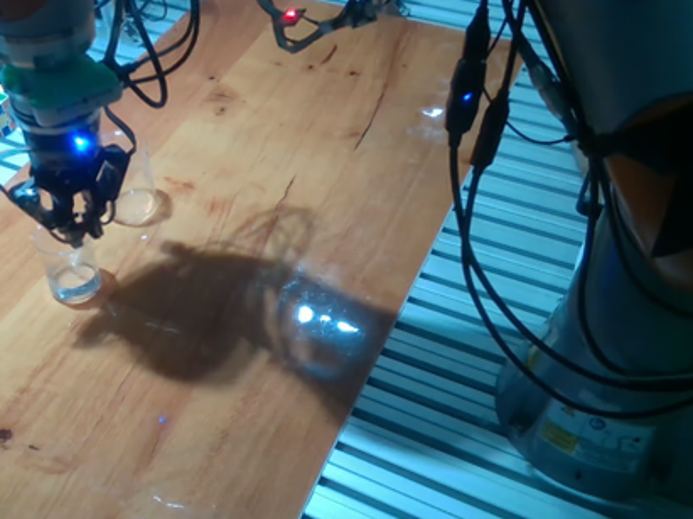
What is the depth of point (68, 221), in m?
0.846
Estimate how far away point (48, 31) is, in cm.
65.1
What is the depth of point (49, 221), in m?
0.829
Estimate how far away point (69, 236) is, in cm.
86.9
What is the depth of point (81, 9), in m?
0.662
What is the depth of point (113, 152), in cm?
84.2
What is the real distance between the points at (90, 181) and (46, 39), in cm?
19.3
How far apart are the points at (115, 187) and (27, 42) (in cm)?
23.0
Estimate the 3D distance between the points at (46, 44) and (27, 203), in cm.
19.0
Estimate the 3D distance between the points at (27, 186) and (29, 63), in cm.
15.7
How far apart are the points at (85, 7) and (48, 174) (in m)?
0.191
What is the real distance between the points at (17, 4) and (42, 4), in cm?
2.0
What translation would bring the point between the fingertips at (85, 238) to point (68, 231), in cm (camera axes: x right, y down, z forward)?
-1.2, -0.6, -3.1
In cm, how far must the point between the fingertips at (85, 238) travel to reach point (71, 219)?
4.9
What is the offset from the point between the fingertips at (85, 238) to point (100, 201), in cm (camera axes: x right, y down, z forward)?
2.5, -3.9, -3.5
